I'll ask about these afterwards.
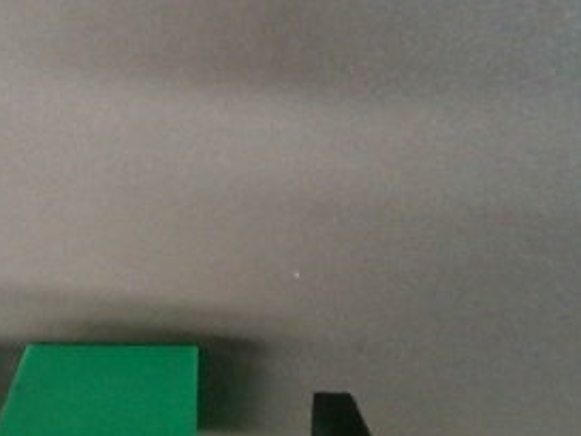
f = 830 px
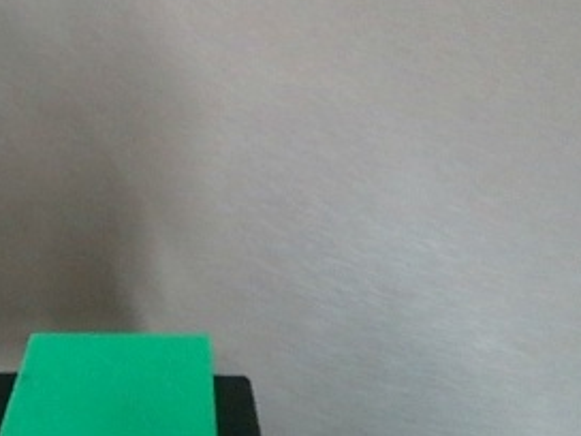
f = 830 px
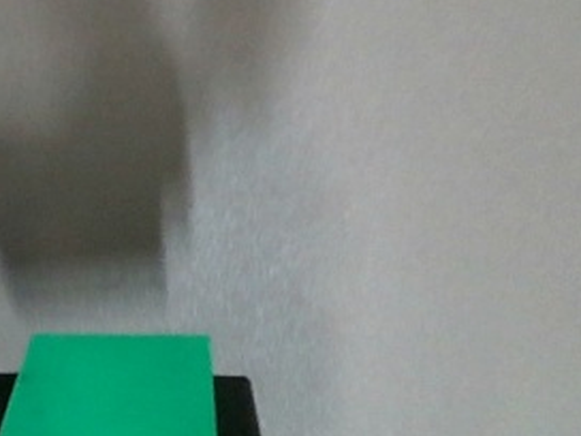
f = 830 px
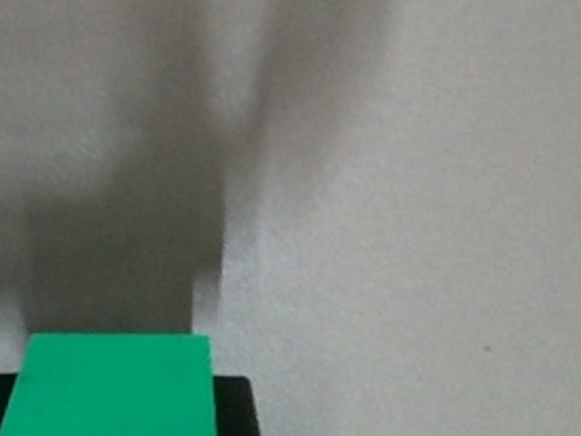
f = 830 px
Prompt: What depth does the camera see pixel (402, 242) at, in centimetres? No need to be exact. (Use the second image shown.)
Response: 21

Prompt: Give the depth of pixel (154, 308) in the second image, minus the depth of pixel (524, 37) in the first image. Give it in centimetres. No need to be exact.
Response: 5

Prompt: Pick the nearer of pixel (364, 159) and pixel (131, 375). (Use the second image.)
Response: pixel (131, 375)

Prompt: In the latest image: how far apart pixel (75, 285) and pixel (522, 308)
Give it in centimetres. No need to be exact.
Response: 10

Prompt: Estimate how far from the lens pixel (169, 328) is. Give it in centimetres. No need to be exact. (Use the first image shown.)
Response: 17

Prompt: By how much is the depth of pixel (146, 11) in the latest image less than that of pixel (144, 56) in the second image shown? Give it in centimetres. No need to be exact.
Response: 3

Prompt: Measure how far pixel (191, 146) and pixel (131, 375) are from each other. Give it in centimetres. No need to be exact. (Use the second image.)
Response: 6

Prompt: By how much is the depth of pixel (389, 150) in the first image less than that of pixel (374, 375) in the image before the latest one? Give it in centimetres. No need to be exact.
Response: 7

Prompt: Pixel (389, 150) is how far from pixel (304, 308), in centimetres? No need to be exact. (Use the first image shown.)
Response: 4

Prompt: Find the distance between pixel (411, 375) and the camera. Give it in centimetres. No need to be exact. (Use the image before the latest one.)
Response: 23

